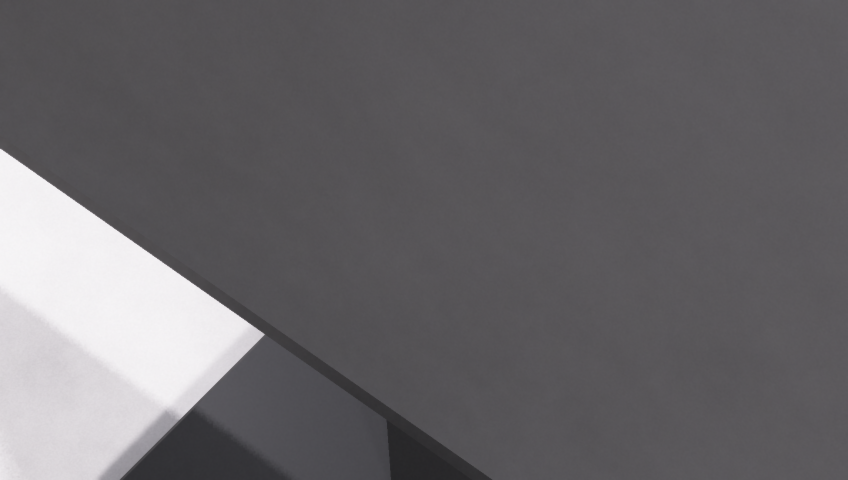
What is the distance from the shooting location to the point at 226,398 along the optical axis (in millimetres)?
1042

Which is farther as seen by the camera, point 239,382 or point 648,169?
point 239,382

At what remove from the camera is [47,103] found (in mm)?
959

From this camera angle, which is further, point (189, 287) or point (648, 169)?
point (189, 287)

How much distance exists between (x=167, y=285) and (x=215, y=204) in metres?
0.17

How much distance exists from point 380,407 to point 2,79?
176mm

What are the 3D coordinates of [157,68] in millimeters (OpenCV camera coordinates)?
(-84, -54, 880)

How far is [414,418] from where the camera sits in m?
0.93

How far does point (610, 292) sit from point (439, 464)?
207 millimetres

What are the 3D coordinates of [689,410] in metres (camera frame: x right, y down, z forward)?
(0.076, 0.049, 0.796)

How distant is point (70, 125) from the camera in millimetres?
959

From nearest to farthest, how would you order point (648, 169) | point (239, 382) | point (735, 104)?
1. point (735, 104)
2. point (648, 169)
3. point (239, 382)

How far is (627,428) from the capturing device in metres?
0.83

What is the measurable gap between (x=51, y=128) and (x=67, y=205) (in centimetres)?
13.7

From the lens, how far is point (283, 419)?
1.04 metres

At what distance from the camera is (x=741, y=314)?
73.9cm

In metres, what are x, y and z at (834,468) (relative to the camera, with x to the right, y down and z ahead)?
(0.113, 0.063, 0.762)

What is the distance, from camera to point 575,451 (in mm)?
865

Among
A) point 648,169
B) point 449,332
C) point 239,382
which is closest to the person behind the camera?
point 648,169

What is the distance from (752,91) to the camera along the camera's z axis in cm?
66.3

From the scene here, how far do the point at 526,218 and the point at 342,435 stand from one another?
268 millimetres

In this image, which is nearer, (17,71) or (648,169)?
(648,169)

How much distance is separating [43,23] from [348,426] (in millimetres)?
208
